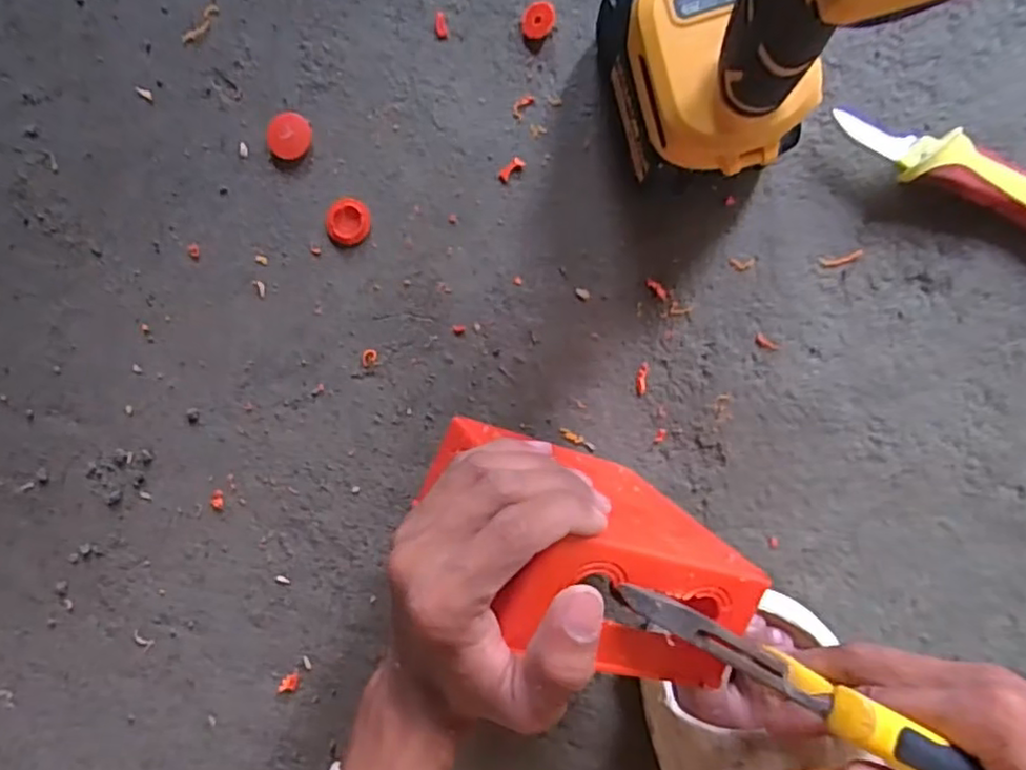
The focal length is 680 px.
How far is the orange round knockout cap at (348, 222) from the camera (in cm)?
41.7
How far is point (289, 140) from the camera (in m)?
0.413
